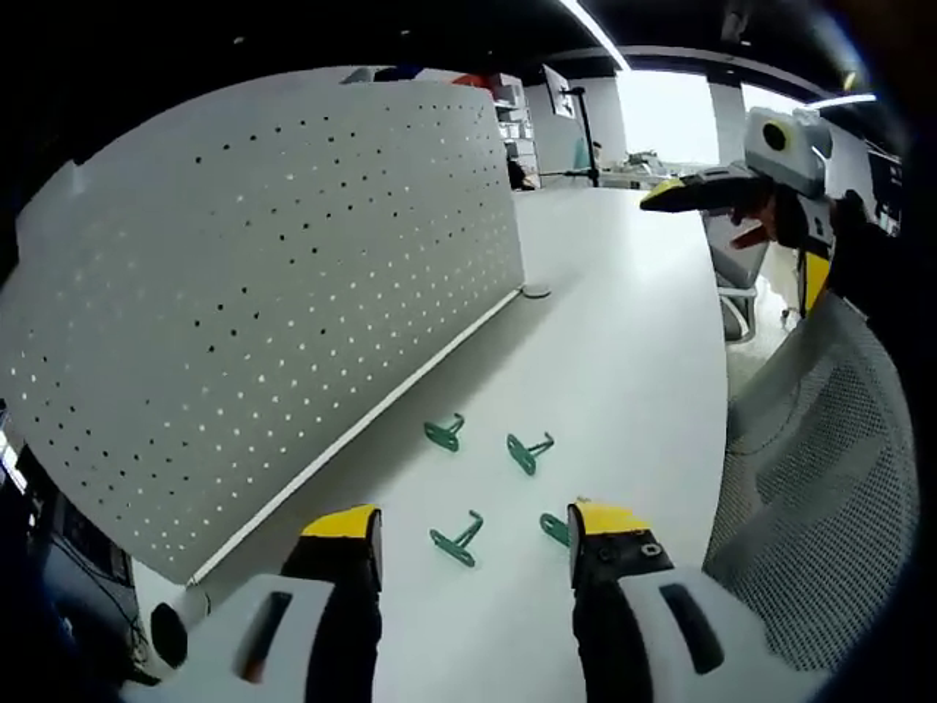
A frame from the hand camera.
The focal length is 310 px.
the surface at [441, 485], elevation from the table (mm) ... 0
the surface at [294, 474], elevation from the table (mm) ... 15
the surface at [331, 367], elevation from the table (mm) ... 88
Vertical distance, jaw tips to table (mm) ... 129
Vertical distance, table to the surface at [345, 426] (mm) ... 17
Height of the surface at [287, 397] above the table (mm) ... 93
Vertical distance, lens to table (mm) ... 242
